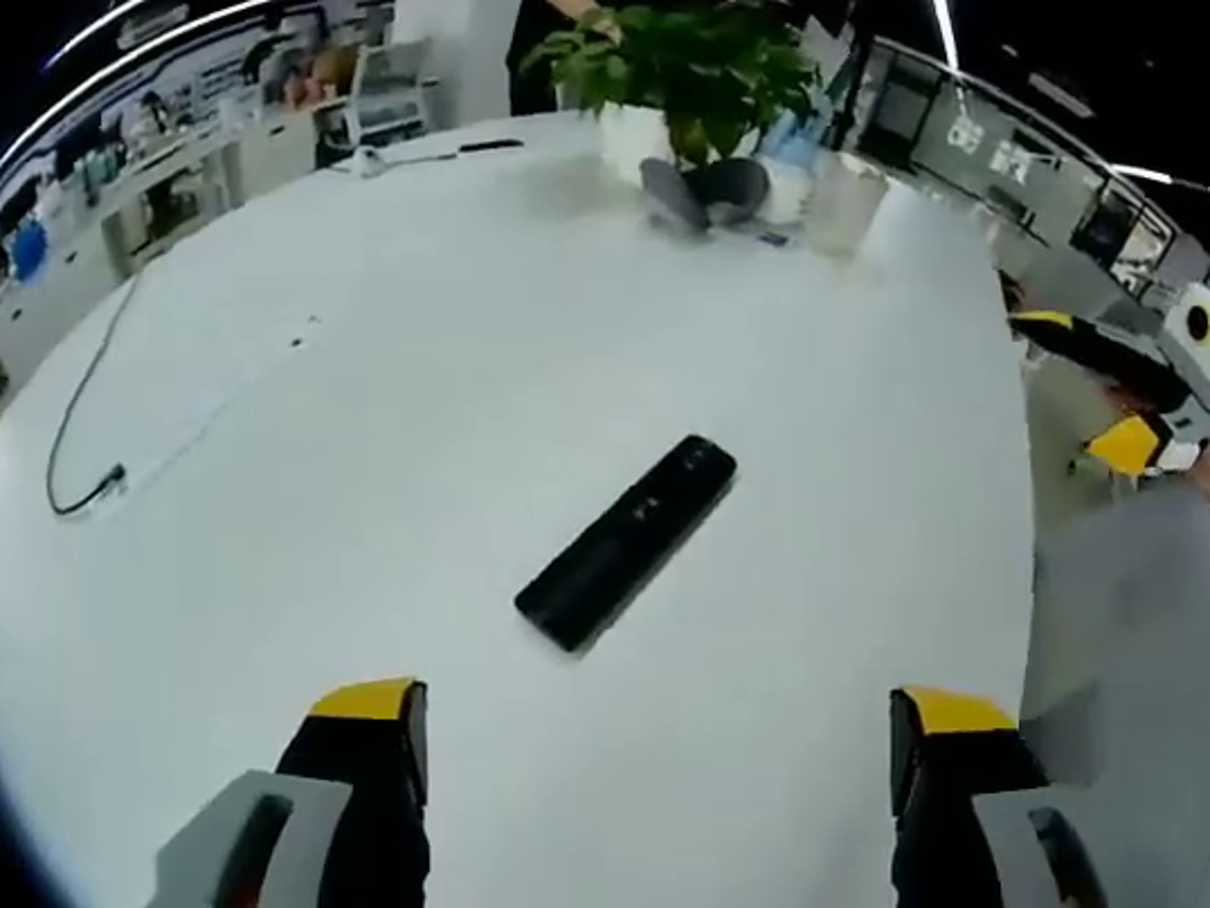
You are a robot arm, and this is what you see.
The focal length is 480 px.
How wide do my fingers need to spread to hold the black remote @ x=608, y=560? Use millimeters.
37 mm

How far is the leafy potted plant @ x=693, y=77 to the black remote @ x=608, y=560? Use millimeters.
536 mm

Out of the leafy potted plant and the black remote @ x=608, y=560, which is closer in?
the black remote

